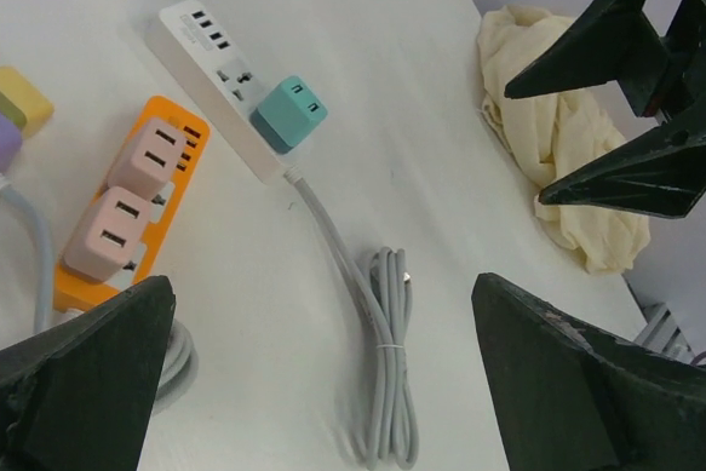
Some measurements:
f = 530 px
Query: Which way should the white power strip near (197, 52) slide to reach the farther side edge of the photo, left or right?
Result: Right.
Query: Reading the camera's view from left to right, is the gripper reached after the white power strip?
Result: Yes.
